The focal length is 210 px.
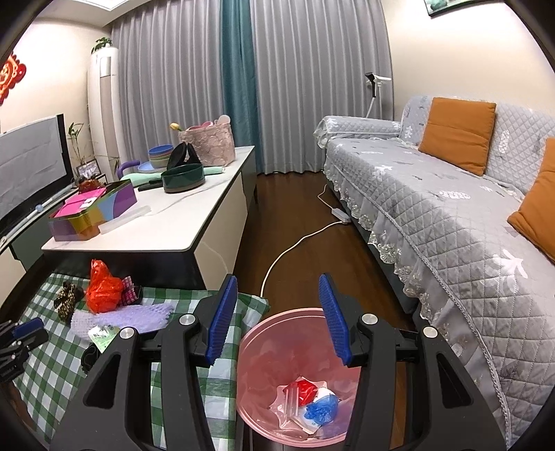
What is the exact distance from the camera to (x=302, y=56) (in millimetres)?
1553

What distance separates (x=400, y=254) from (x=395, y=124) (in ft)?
4.59

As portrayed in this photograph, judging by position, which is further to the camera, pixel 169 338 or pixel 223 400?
pixel 223 400

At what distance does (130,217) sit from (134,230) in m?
0.07

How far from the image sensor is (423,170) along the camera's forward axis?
0.66 m

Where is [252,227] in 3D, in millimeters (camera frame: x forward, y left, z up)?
(1222, 145, 3)

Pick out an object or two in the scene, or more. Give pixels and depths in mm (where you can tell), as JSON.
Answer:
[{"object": "white cable", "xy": [295, 243]}, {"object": "pink bin", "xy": [264, 347], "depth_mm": 352}]

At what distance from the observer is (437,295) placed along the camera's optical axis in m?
0.38

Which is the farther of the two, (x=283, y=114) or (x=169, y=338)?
(x=283, y=114)

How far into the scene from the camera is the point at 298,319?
36.6cm

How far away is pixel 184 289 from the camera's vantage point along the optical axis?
0.37 meters

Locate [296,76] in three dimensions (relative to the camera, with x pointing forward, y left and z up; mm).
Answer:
(1662, -186, 1455)

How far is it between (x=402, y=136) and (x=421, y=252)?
1.38 m

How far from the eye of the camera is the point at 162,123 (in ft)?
5.96

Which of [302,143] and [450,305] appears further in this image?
[302,143]

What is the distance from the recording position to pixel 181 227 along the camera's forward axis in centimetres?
39.0

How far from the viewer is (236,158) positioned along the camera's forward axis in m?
0.98

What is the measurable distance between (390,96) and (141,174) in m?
2.27
